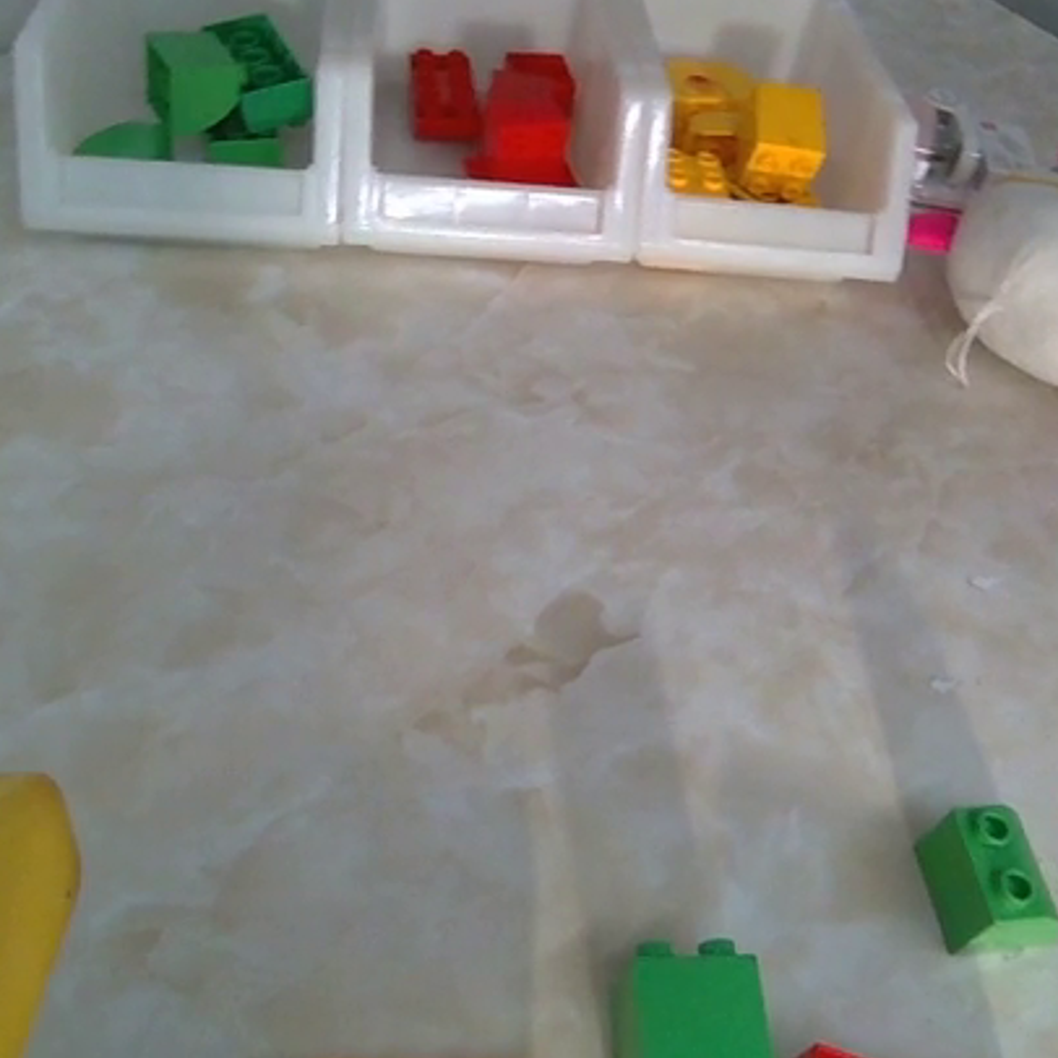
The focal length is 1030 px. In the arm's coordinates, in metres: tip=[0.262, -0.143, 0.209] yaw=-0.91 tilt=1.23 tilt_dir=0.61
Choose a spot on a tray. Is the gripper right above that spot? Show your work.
Tray: pixel (353, 220)
Spot straight below the gripper: below the picture
Gap right in the picture ≈ -0.071 m
Gap up in the picture ≈ 0.313 m
Picture right, in the arm's axes = (cos(yaw), sin(yaw)) = (cos(-0.91), sin(-0.91)) = (0.614, -0.790)
Picture up, in the arm's axes = (-sin(yaw), cos(yaw)) = (0.790, 0.614)
Move = gap right · picture right + gap up · picture up = -0.071 · (0.614, -0.790) + 0.313 · (0.790, 0.614) = (0.204, 0.248) m
Target = tip + move = (0.262, -0.143) + (0.204, 0.248) = (0.466, 0.105) m
Length of the move = √(0.204² + 0.248²) = 0.321 m
Lined up (within 0.02 m)? 0.321 ≥ 0.02, so no
